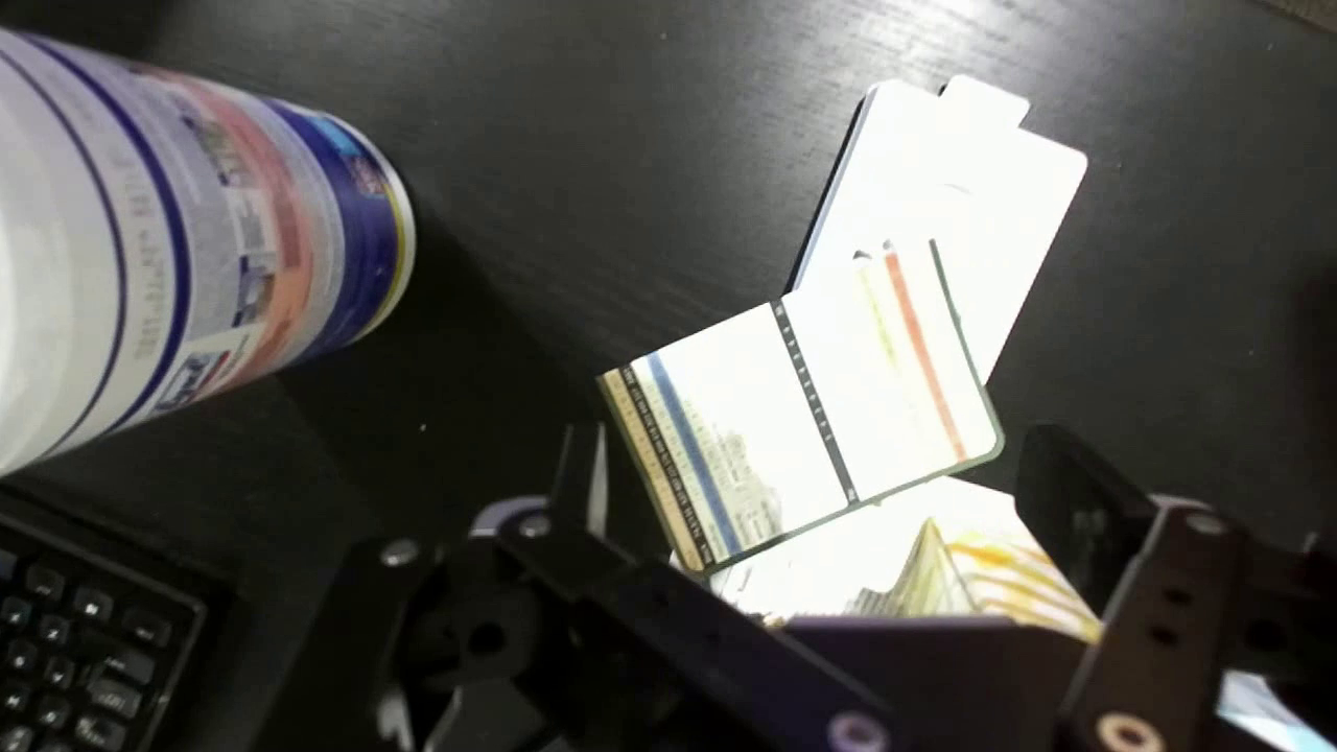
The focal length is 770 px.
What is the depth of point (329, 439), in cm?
37.0
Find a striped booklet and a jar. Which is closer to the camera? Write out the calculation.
Striped booklet: pixel (803, 428), depth ≈ 33.8 cm
Jar: pixel (208, 240), depth ≈ 19.6 cm
Depths: 19.6 < 33.8
Closer: jar
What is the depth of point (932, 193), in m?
0.32
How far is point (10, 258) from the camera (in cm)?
14.4
